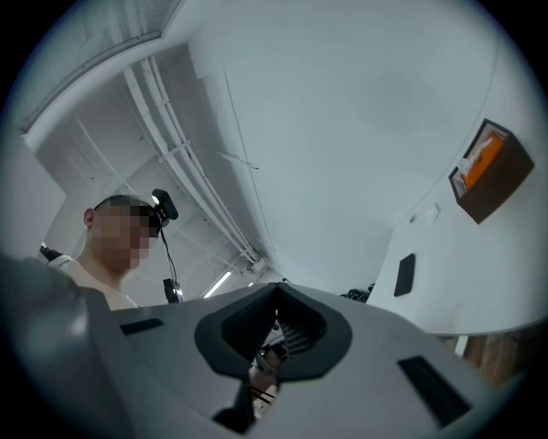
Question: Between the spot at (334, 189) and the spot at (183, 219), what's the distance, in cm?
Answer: Around 312.3cm.

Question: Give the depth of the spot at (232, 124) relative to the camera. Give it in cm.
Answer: The depth is 108.5cm.

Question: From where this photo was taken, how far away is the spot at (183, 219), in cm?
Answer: About 264.9cm.

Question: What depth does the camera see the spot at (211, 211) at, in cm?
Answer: Roughly 205.9cm.

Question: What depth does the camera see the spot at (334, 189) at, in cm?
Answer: Roughly 87.1cm from the viewpoint.

